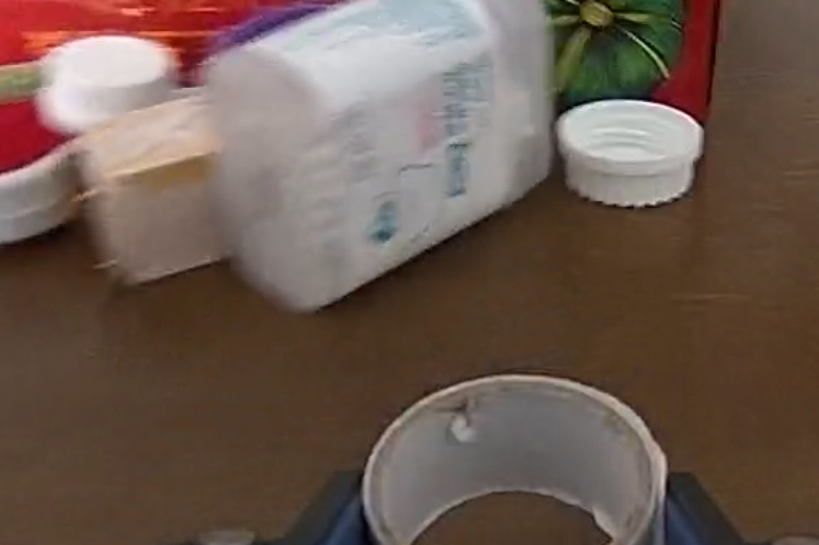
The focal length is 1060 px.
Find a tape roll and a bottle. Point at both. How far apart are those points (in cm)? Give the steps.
Tape roll: pixel (554, 438), depth ~ 15.0 cm
Bottle: pixel (388, 118), depth ~ 24.0 cm
Difference in the image plane ~ 6.7 cm
Depth difference = 24.0 - 15.0 = 9.0 cm
Total distance = sqrt(difference in the image plane**2 + depth difference**2) = sqrt(6.7**2 + 9.0**2) = 11.2 cm
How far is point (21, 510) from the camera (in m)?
0.196
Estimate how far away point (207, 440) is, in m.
0.216
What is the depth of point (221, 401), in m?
0.228
